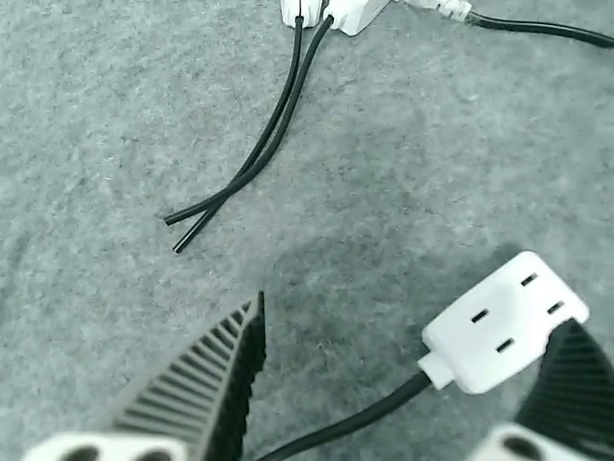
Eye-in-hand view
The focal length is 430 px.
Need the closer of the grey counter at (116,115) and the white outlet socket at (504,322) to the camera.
white outlet socket
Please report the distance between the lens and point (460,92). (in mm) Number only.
206
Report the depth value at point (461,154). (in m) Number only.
0.195
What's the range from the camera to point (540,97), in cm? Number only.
20.1
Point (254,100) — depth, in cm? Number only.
21.9
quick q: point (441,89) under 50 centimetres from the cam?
yes
